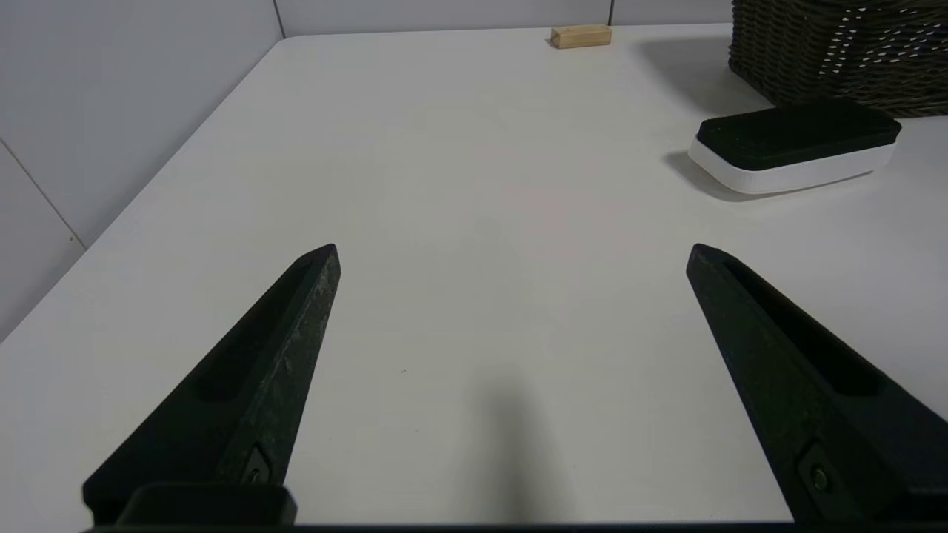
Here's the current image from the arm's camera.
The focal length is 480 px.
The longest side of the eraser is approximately 13.0 cm.
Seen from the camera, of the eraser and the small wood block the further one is the small wood block.
